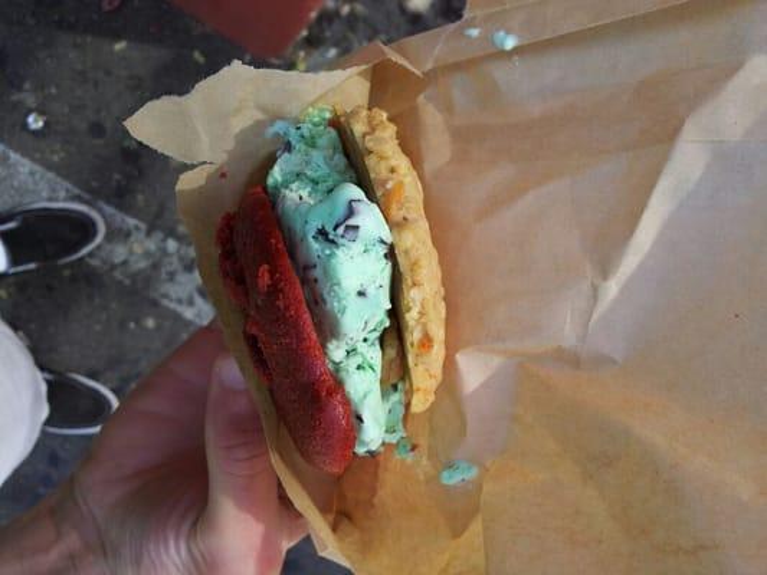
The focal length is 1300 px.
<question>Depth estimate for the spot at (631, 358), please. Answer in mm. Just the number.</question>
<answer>339</answer>
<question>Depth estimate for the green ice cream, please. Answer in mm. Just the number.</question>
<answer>341</answer>
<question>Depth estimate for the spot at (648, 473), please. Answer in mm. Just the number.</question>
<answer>338</answer>
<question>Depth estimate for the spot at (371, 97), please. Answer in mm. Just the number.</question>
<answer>381</answer>
